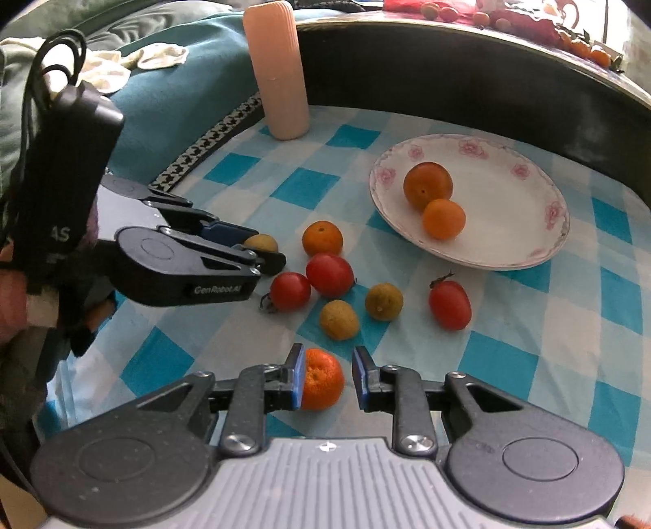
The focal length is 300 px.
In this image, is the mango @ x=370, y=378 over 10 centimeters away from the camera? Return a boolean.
no mango visible

If you stretched a string from the spot at x=242, y=334 straight to the spot at x=503, y=253, how long would it be? (Unit: centimetres) Number only.
20.4

